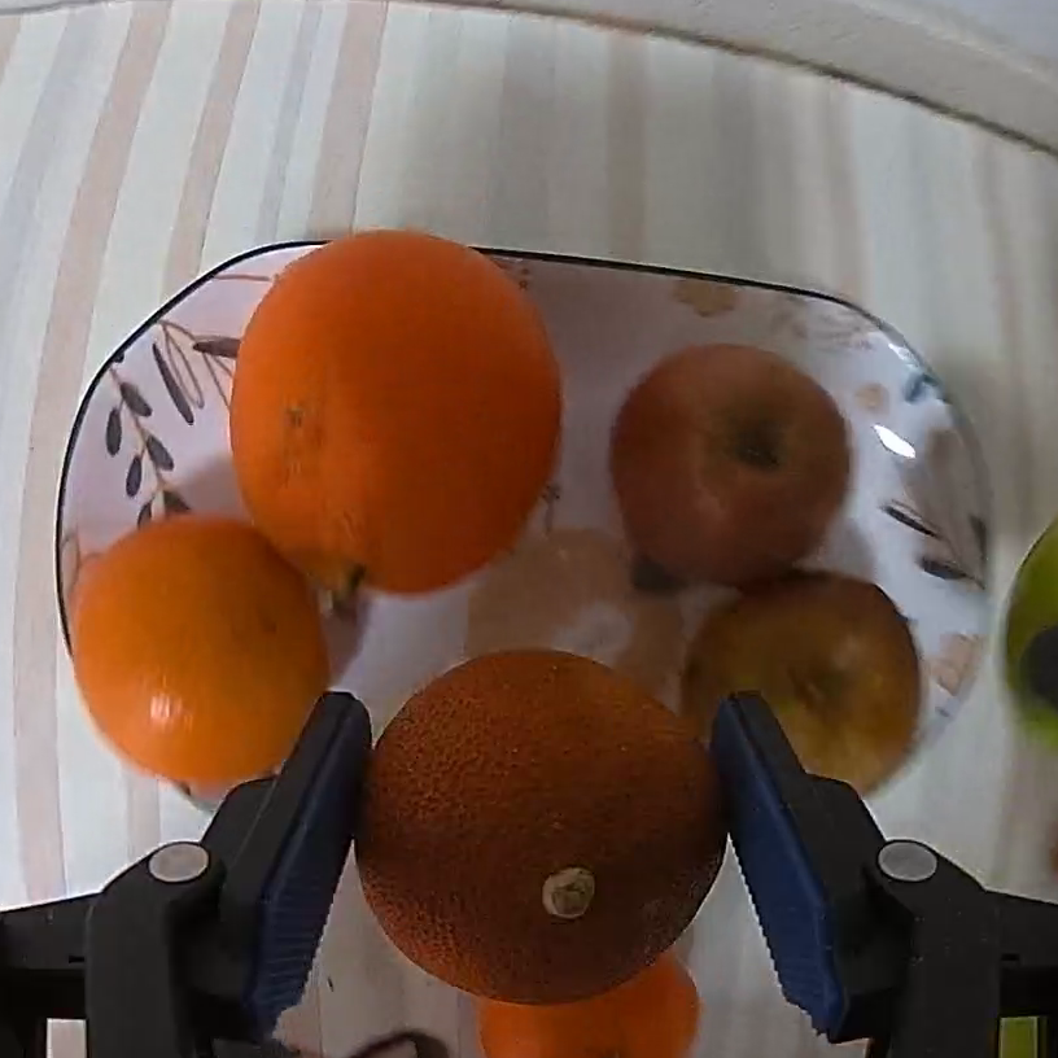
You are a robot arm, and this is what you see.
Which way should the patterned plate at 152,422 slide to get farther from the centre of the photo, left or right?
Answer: Left
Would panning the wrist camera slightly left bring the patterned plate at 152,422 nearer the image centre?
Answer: Yes
